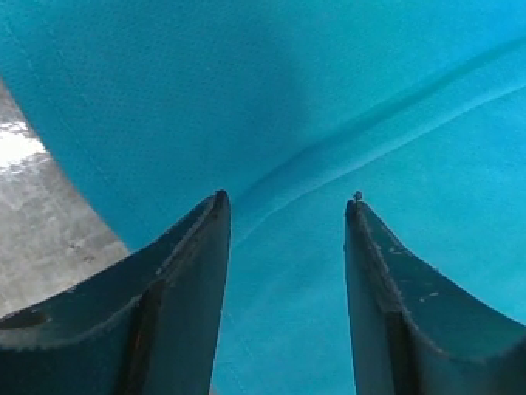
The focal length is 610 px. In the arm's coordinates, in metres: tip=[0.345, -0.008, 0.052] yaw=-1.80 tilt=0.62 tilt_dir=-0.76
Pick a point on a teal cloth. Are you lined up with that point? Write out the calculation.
Teal cloth: pixel (506, 13)
Where the gripper would land, going straight down: (249, 158)
Offset right in the picture ≈ 0.087 m
Offset up in the picture ≈ 0.040 m
Picture right, in the arm's axes = (cos(yaw), sin(yaw)) = (cos(-1.80), sin(-1.80)) = (-0.227, -0.974)
Picture up, in the arm's axes = (-sin(yaw), cos(yaw)) = (0.974, -0.227)
Move = offset right · picture right + offset up · picture up = 0.087 · (-0.227, -0.974) + 0.040 · (0.974, -0.227) = (0.019, -0.094) m
Goal = tip + move = (0.345, -0.008) + (0.019, -0.094) = (0.364, -0.102) m
Distance to move = √(0.019² + (-0.094)²) = 0.096 m
Lined up (within 0.02 m)? 0.096 ≥ 0.02, so no
